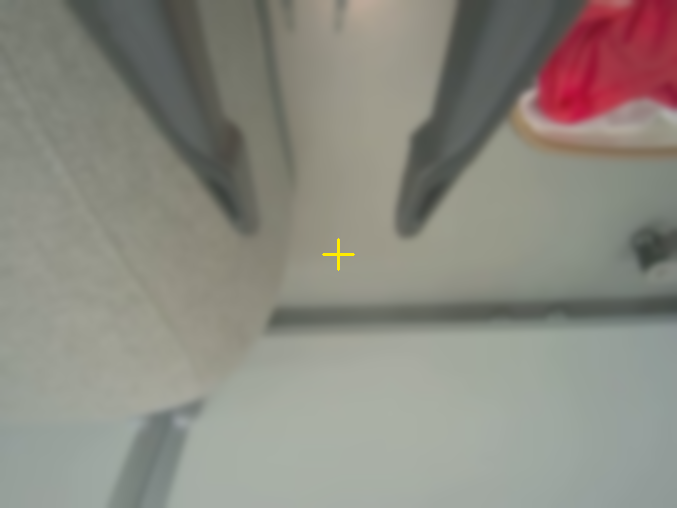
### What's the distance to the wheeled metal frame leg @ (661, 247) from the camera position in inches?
around 20.3 inches

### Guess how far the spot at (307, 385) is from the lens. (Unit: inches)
around 21.3 inches

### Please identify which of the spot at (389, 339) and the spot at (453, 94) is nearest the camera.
the spot at (453, 94)

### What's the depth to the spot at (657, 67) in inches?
around 9.6 inches

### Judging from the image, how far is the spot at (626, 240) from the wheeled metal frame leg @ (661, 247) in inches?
around 2.3 inches

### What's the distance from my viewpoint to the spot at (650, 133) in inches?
around 12.9 inches

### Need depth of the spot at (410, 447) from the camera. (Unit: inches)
around 18.3 inches

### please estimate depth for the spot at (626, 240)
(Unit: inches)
around 22.5 inches

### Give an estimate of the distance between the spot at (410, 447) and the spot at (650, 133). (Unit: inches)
around 18.0 inches

